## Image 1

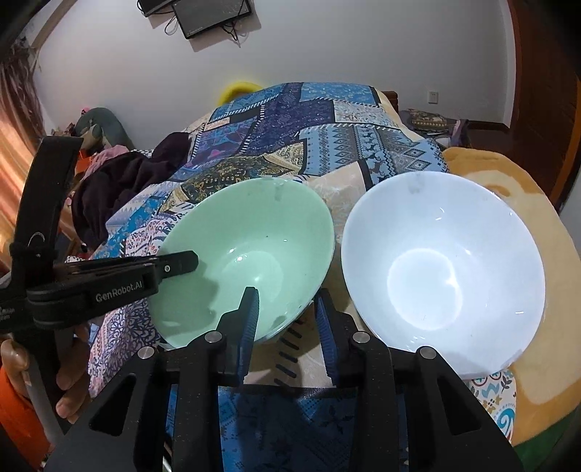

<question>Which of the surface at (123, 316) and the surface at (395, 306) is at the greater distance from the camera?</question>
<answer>the surface at (123, 316)</answer>
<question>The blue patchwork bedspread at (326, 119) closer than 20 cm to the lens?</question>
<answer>no</answer>
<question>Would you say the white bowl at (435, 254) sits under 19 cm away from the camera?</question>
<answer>yes</answer>
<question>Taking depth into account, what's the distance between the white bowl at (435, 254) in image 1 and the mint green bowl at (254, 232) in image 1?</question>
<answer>approx. 14 cm</answer>
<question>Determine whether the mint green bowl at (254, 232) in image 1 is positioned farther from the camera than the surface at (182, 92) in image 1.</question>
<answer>no</answer>
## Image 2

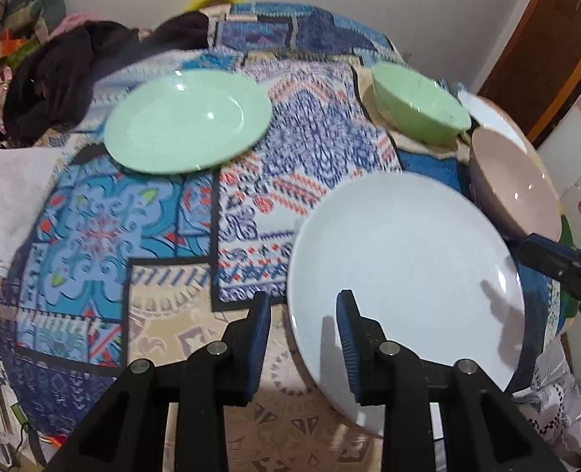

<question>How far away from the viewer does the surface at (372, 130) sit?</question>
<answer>approx. 23 cm</answer>
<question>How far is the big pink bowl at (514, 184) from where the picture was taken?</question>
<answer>approx. 22 cm</answer>
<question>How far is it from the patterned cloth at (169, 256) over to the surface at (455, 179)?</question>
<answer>approx. 26 cm</answer>
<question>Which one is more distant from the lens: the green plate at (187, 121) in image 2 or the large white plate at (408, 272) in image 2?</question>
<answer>the green plate</answer>
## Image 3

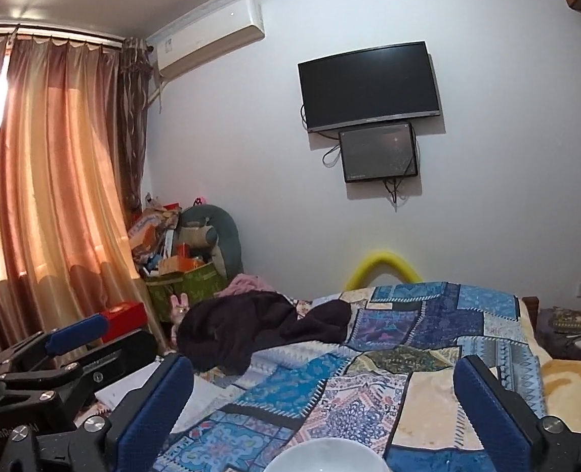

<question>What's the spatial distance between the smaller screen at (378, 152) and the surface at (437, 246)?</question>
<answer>approx. 56 cm</answer>
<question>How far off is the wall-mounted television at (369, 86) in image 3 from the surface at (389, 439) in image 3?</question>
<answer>approx. 150 cm</answer>
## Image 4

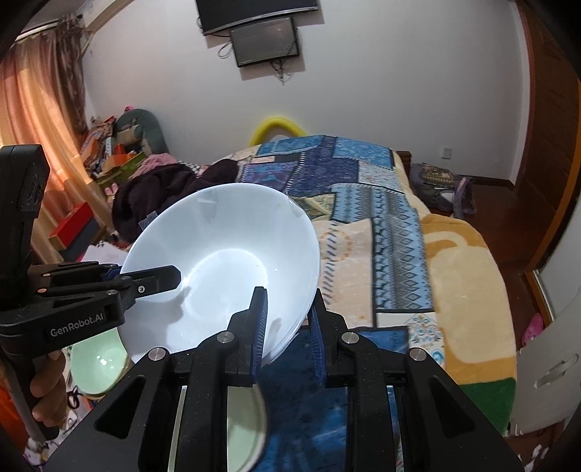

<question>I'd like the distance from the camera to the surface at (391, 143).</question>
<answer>approx. 125 cm</answer>
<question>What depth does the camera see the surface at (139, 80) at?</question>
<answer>approx. 106 cm</answer>
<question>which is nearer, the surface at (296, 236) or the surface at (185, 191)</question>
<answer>the surface at (296, 236)</answer>
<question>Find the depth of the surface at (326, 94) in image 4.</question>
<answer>approx. 111 cm</answer>
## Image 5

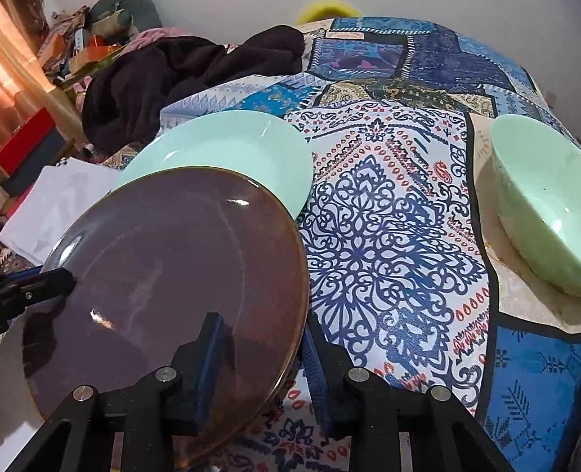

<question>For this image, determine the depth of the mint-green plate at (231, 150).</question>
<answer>approx. 23 cm</answer>
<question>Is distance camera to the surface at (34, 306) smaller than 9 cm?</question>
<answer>no</answer>
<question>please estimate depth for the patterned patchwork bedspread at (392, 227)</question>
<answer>approx. 14 cm</answer>
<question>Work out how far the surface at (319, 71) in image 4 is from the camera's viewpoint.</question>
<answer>approx. 102 cm</answer>
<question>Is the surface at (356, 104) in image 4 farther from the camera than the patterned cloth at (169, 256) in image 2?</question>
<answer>yes</answer>
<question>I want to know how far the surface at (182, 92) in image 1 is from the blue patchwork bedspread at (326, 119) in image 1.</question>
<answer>approx. 116 cm</answer>
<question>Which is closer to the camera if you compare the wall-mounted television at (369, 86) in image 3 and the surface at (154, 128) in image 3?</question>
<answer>the wall-mounted television at (369, 86) in image 3</answer>
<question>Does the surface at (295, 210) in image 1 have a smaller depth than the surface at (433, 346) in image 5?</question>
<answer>no</answer>
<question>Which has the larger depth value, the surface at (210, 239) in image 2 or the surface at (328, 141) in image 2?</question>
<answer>the surface at (328, 141) in image 2</answer>
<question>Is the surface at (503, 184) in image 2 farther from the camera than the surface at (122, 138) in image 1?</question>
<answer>no</answer>
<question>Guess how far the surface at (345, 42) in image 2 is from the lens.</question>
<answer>approx. 46 cm</answer>
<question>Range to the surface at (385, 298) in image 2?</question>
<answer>approx. 15 cm</answer>
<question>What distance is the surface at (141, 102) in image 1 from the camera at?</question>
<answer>approx. 101 cm</answer>
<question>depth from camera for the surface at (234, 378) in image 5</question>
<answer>approx. 10 cm</answer>
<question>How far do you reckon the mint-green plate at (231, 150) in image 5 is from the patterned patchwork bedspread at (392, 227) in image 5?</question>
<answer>approx. 15 cm</answer>
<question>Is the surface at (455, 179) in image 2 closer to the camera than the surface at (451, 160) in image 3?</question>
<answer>yes</answer>
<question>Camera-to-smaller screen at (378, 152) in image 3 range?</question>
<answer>approx. 144 cm</answer>
